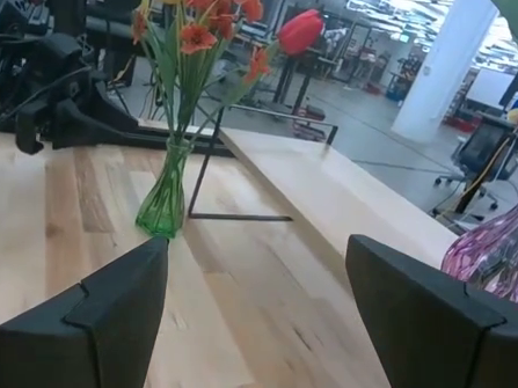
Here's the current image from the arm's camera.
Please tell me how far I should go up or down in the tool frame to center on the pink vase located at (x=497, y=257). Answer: Go 0.076m down.
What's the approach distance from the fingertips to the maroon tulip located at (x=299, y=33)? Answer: 0.321m ahead.
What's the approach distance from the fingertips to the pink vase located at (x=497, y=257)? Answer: 0.119m ahead.
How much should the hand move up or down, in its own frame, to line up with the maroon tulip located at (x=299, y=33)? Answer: Move 0.066m up.
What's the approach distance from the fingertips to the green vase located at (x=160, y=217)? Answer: 0.362m ahead.
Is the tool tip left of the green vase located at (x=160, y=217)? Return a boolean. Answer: false
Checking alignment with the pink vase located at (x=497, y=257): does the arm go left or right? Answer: Looks like right.
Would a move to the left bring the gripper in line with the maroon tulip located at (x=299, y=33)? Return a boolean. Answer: false
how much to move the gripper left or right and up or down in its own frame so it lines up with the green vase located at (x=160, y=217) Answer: You'd move 0.095m left and 0.163m down.
